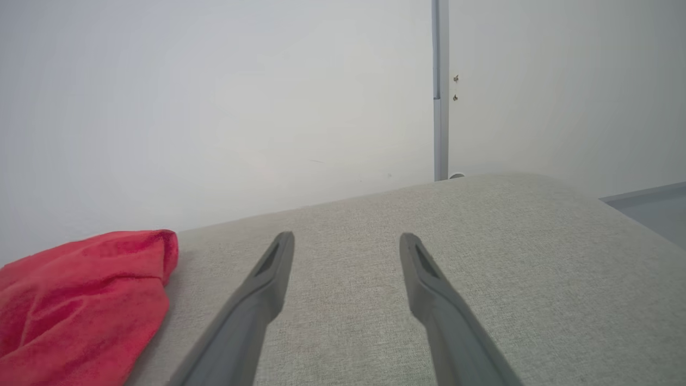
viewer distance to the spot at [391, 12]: 18.1in
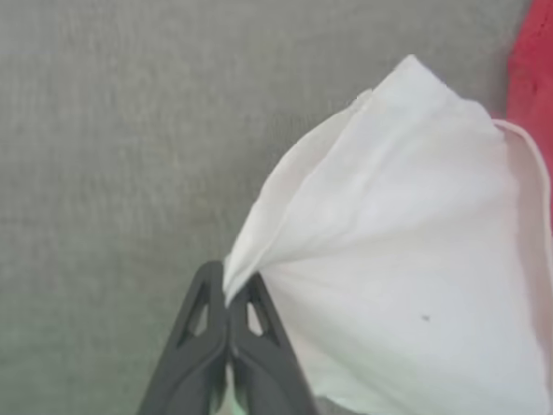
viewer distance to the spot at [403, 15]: 8.7in
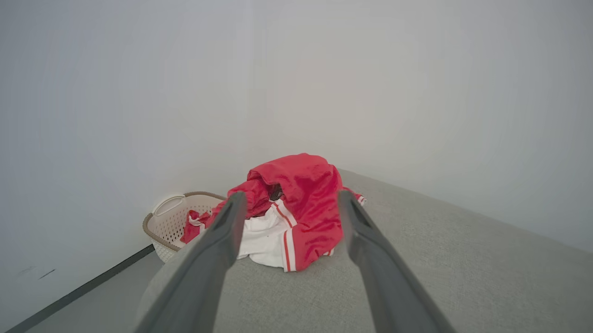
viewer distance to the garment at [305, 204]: 13.3in
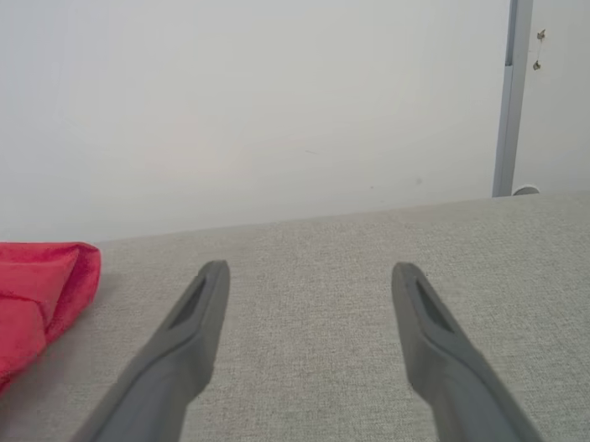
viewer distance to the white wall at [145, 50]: 18.8in
